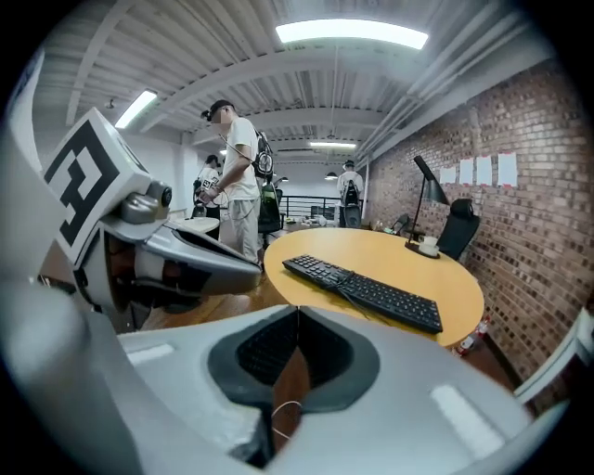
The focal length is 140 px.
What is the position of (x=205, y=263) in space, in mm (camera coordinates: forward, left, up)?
(86, 64, -19)

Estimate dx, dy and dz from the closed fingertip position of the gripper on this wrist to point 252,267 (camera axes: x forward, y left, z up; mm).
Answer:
(18, 35, 24)

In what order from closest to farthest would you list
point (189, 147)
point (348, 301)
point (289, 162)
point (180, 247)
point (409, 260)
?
point (180, 247)
point (348, 301)
point (409, 260)
point (189, 147)
point (289, 162)

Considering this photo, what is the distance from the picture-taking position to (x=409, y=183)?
2230 millimetres

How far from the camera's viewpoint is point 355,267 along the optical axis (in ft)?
1.587

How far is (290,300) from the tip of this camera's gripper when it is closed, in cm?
23.5

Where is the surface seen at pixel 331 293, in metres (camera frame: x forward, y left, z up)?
(0.348, -0.089, -0.151)

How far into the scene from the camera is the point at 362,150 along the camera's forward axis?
4026 mm

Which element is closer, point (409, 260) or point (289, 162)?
point (409, 260)

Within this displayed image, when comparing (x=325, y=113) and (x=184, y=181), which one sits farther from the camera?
(x=184, y=181)

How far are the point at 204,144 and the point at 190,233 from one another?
5591mm

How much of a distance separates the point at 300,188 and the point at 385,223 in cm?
348.9

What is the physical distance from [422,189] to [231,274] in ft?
3.109

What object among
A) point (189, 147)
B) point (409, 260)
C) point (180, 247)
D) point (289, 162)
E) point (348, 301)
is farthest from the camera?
point (289, 162)

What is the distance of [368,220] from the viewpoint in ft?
15.348

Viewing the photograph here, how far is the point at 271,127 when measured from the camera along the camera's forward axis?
110.60 inches

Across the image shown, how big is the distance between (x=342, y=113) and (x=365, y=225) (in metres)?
3.438

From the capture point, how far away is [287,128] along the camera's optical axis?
3.519 meters

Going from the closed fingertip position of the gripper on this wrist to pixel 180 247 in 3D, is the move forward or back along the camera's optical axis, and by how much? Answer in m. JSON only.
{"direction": "back", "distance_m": 0.029}

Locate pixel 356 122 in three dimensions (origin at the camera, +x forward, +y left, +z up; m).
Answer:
(2.432, -1.284, 2.475)

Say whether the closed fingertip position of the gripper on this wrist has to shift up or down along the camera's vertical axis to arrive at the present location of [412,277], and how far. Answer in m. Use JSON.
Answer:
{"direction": "down", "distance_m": 0.095}

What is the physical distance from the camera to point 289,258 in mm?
541

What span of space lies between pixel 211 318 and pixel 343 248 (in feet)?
4.258

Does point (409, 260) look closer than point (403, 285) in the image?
No

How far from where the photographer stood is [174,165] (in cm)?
302.0

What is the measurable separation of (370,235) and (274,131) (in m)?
4.412

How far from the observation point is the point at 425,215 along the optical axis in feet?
5.934
